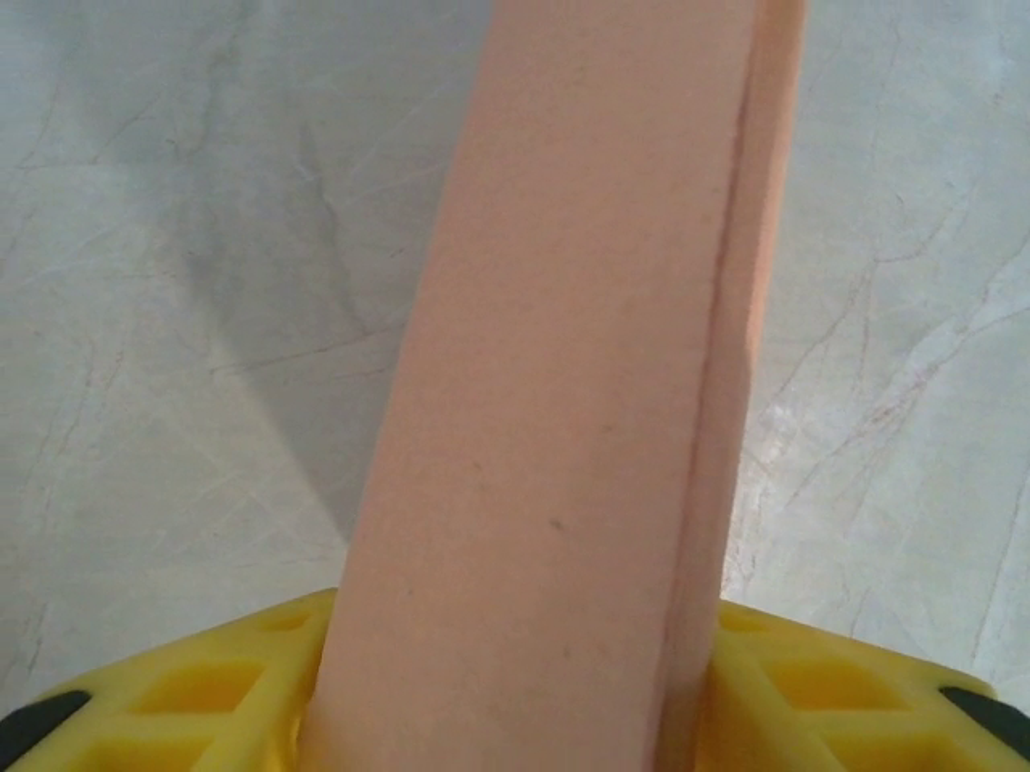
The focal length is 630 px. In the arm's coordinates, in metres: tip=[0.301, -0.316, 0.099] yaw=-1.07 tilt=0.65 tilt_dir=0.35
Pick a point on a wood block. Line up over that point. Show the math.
Wood block: pixel (520, 626)
Where the gripper would land: (511, 627)
Gap right in the picture ≈ -0.002 m
Gap up in the picture ≈ 0.006 m
Picture right, in the arm's axes = (cos(yaw), sin(yaw)) = (cos(-1.07), sin(-1.07)) = (0.480, -0.877)
Picture up, in the arm's axes = (-sin(yaw), cos(yaw)) = (0.877, 0.480)
Move = gap right × picture right + gap up × picture up = -0.002 × (0.480, -0.877) + 0.006 × (0.877, 0.480) = (0.004, 0.005) m
Goal = tip + move = (0.301, -0.316) + (0.004, 0.005) = (0.305, -0.311) m
Length of the move = √(0.004² + 0.005²) = 0.006 m
Lined up already (within 0.02 m)? 0.006 < 0.02, so yes
